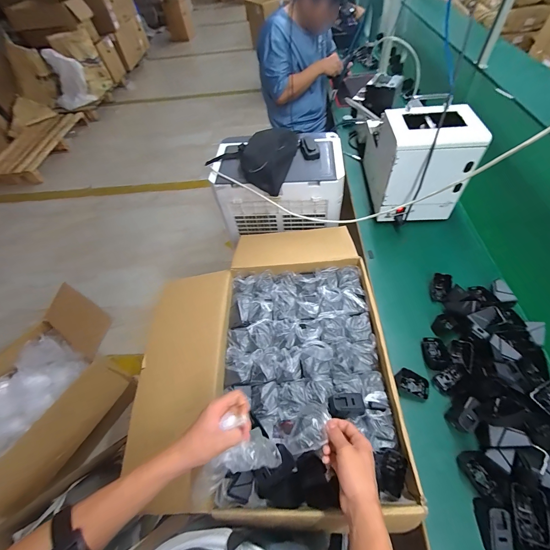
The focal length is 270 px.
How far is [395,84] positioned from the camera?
1.16 metres

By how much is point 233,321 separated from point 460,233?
76.0 cm

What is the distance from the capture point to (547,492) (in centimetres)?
45.6

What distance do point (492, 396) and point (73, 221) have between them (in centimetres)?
232.1

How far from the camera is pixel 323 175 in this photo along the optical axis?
0.88 m

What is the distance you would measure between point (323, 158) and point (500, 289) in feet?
2.12

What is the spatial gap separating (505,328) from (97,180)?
2.79 m

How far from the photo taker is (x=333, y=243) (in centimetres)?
94.4

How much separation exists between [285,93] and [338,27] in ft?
2.69

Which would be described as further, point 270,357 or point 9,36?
point 9,36

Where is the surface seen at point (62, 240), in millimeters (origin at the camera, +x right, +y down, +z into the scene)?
(-1376, -231, 1836)

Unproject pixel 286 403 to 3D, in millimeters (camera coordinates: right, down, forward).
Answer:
(29, 276, 602)

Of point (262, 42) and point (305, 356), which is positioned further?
point (262, 42)

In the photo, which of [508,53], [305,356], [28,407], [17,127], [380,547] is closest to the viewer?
[380,547]

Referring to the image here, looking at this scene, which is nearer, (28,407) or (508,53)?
(28,407)

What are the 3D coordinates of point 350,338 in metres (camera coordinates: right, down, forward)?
(0.187, 0.156, 0.671)

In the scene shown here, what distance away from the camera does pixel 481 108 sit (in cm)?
160.5

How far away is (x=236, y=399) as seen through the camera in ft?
1.49

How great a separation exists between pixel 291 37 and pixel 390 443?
5.608 ft

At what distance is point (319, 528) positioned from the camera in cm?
49.1

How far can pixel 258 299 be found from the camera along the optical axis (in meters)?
0.76

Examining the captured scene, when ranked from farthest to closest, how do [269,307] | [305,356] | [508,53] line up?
1. [508,53]
2. [269,307]
3. [305,356]

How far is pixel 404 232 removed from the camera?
3.022 ft
